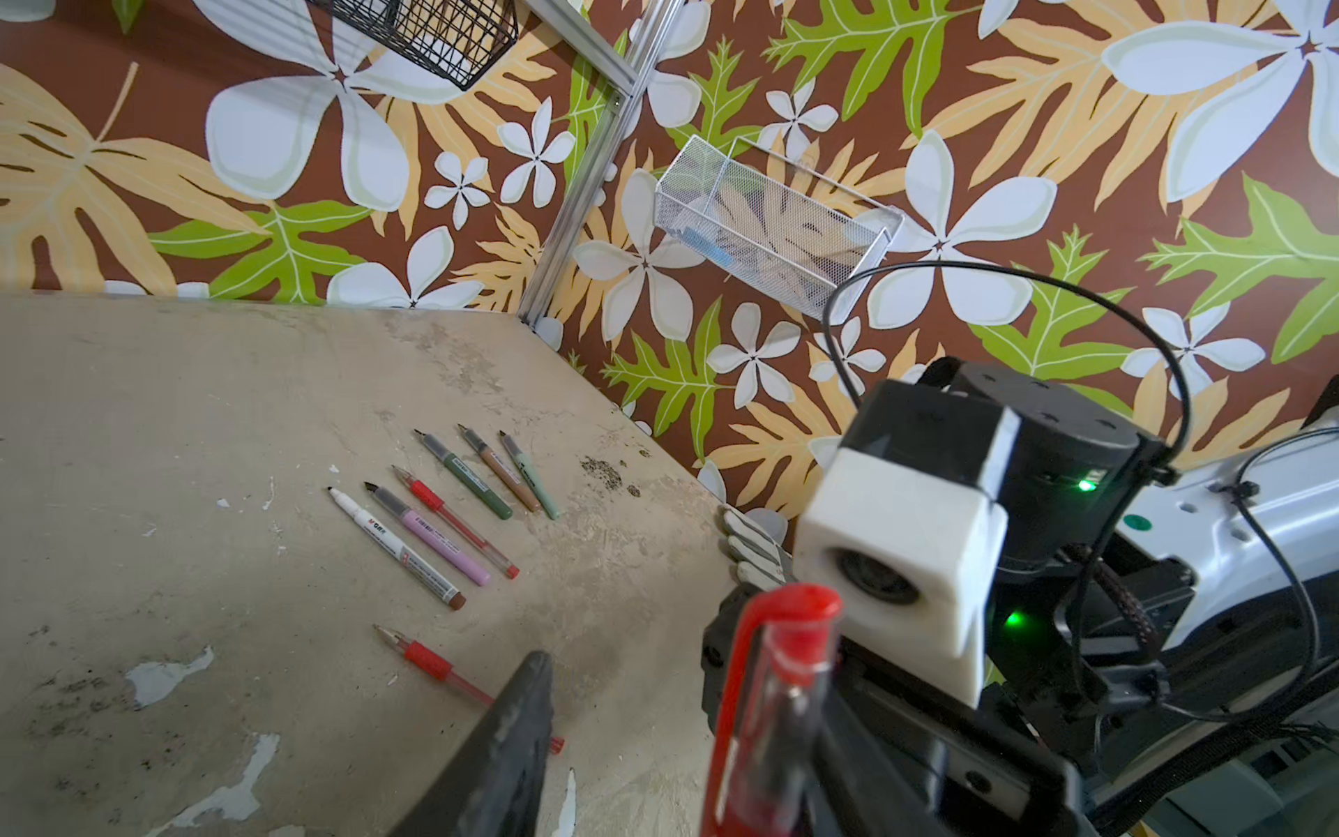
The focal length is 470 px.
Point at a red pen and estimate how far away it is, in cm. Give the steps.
Location: (411, 480)
Edge pixels: (393, 465), (516, 576)
Size in the image = √((516 - 393)² + (576 - 465)²) = 166 px
True size ≈ 13.8 cm
Depth = focal length · true size / size in the image = 470 · 13.8 / 166 = 39.1 cm
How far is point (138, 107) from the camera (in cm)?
36.1
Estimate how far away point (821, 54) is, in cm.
61.0
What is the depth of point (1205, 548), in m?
0.210
